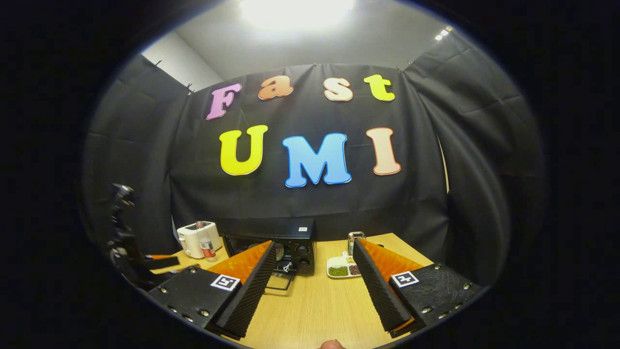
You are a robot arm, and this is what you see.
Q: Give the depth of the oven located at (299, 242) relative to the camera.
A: The camera is 450 mm from the oven located at (299, 242).
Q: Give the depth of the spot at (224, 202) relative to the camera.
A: The camera is 831 mm from the spot at (224, 202).
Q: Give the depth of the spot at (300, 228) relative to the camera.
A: The camera is 548 mm from the spot at (300, 228).
